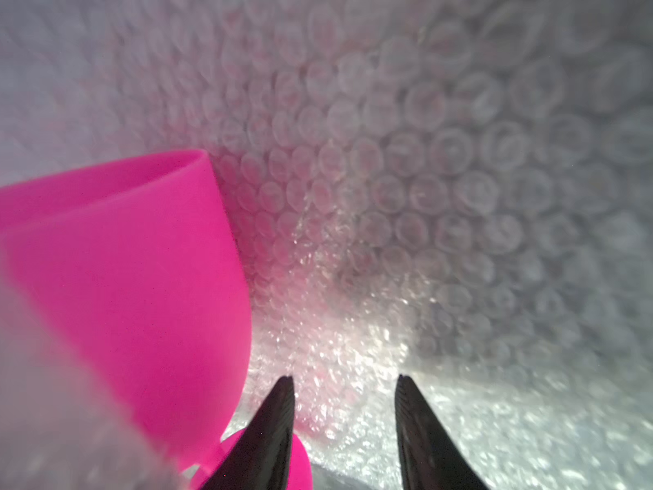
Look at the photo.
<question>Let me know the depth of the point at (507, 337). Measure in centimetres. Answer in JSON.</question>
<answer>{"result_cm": 8}</answer>
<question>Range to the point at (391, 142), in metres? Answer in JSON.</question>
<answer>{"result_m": 0.07}</answer>
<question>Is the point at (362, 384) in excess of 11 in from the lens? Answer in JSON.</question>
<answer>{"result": false}</answer>
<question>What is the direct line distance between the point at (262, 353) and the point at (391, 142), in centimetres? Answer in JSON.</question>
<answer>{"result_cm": 12}</answer>
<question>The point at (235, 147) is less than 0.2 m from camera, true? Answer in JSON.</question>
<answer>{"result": true}</answer>
